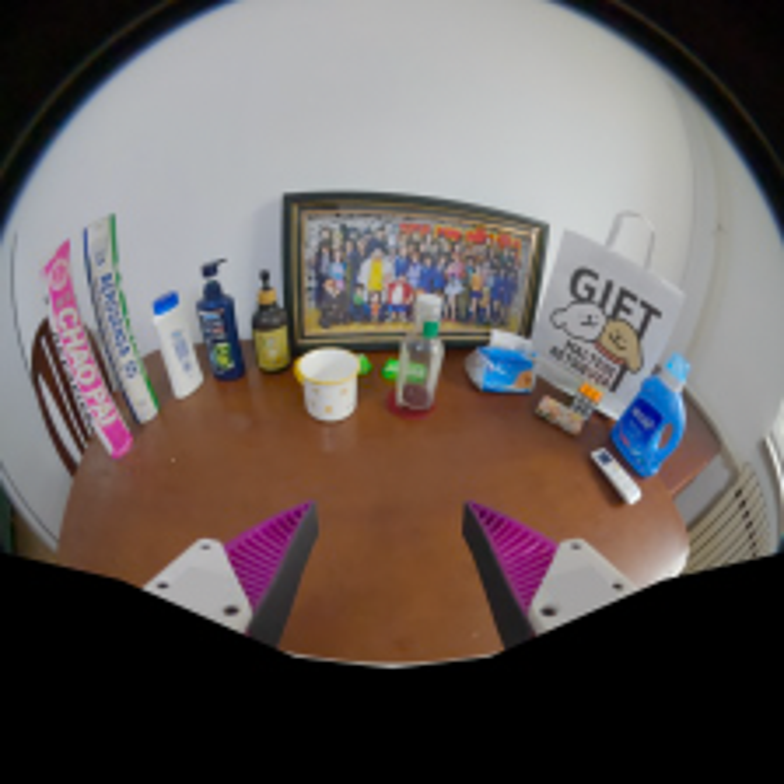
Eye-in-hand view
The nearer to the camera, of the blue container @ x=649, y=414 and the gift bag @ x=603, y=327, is the blue container.
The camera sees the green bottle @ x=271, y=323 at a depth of 20.3 inches.
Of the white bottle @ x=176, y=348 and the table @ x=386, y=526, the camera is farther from the white bottle.
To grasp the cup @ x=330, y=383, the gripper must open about 3.2 inches.
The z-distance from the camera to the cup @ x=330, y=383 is 17.3 inches.
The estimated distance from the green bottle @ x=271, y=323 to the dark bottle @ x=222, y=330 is 3.7 inches.
